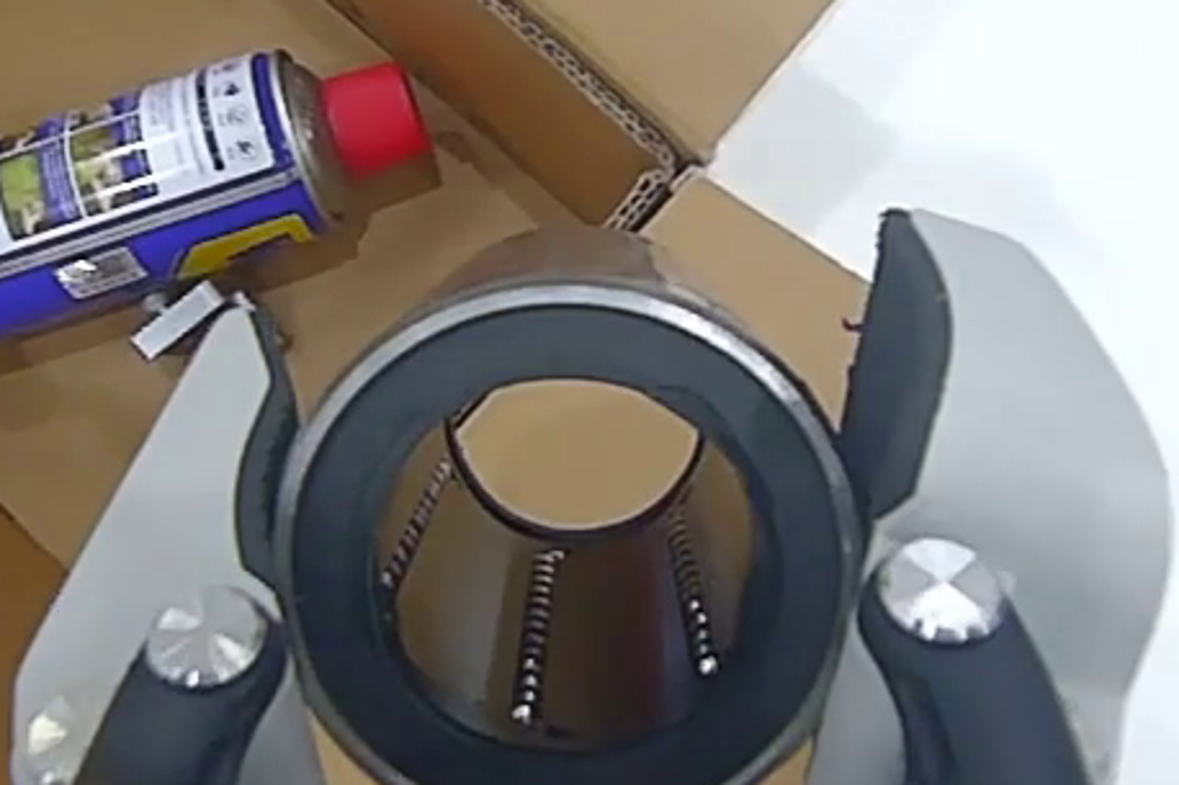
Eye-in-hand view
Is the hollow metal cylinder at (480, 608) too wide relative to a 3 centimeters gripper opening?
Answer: Yes.
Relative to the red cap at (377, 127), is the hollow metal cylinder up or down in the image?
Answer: Down.
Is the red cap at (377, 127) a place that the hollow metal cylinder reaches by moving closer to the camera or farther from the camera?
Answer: Farther.
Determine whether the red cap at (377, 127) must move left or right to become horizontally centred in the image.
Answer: Right.
